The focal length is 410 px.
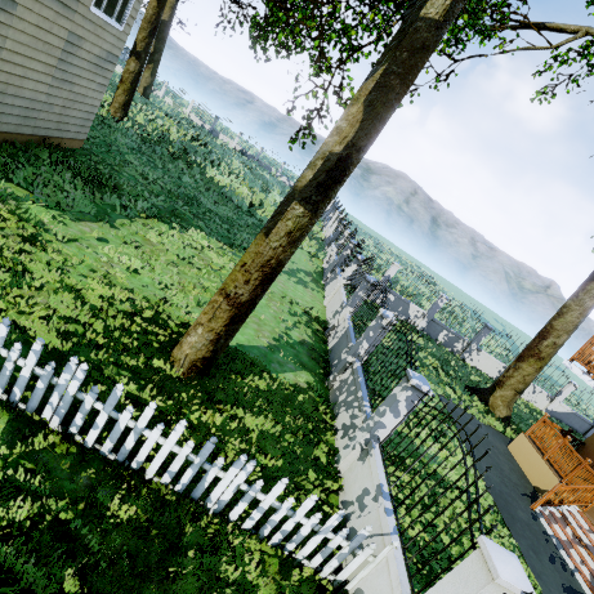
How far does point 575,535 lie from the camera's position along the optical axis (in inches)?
432

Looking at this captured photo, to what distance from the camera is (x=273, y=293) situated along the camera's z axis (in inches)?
548

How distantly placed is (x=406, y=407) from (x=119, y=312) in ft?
17.9

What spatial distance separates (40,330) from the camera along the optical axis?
19.2ft

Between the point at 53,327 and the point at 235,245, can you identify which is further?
the point at 235,245

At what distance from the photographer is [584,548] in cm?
1060

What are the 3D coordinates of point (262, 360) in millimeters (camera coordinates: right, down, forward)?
(-822, 1474, 9445)

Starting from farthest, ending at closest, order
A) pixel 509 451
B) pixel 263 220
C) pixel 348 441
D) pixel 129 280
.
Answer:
pixel 263 220, pixel 509 451, pixel 129 280, pixel 348 441

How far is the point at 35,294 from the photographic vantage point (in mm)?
6635

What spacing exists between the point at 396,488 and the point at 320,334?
5.79 meters

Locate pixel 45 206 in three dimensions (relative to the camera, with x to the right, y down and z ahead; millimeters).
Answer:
(-5806, -2064, 9361)

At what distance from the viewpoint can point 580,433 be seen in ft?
82.8

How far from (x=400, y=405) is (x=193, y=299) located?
5.46 meters

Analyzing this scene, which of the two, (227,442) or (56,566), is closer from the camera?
(56,566)

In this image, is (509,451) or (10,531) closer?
(10,531)

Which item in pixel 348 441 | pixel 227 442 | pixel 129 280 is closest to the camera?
pixel 227 442

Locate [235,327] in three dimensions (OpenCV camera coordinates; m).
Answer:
(-1.06, 0.53, 6.90)

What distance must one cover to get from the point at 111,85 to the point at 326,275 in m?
26.9

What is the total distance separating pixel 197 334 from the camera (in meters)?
6.87

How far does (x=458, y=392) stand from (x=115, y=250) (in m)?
14.3

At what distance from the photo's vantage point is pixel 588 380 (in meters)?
13.0

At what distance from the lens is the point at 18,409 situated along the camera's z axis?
4.73 meters

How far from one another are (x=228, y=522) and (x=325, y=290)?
45.9 ft
